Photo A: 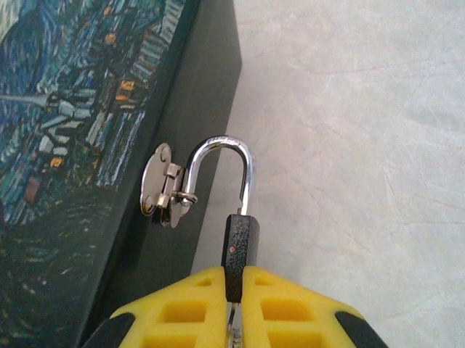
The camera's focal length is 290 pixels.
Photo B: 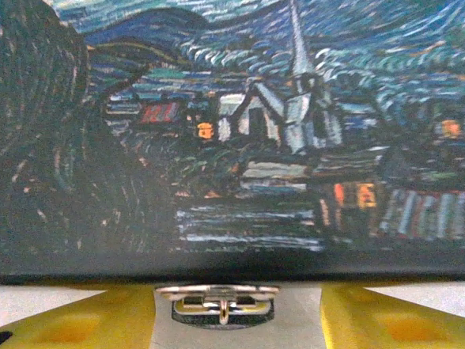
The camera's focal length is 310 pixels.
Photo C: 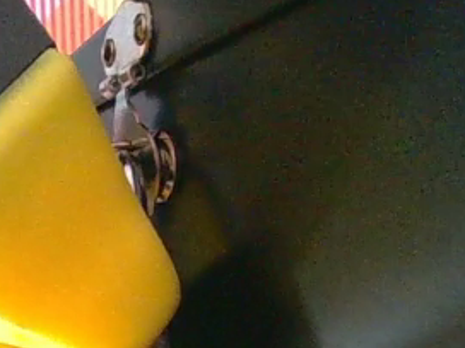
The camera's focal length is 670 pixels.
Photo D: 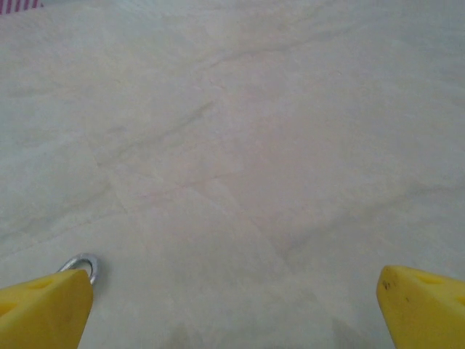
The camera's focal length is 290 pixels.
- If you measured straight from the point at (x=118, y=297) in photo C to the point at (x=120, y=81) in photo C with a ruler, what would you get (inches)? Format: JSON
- {"estimate_in": 2.5}
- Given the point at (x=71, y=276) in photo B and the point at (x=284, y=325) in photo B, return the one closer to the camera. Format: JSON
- {"estimate": "point at (x=71, y=276) in photo B"}
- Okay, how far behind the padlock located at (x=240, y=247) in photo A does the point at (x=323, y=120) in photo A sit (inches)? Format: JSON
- {"estimate_in": 3.1}
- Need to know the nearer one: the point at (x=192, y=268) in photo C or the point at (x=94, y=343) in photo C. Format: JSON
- {"estimate": "point at (x=94, y=343) in photo C"}
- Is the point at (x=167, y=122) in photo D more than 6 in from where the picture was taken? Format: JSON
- {"estimate": true}
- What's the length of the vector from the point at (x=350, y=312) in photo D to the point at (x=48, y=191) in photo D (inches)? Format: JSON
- {"estimate_in": 7.6}
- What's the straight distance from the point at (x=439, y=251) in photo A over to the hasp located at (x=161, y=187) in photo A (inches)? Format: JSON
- {"estimate_in": 5.4}
